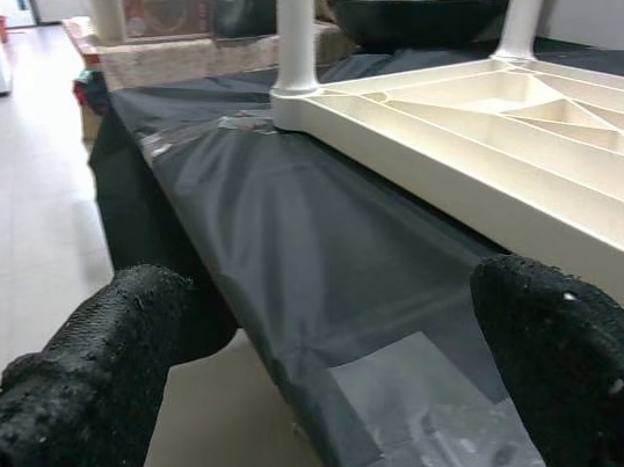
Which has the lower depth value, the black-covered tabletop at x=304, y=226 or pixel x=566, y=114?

The black-covered tabletop at x=304, y=226.

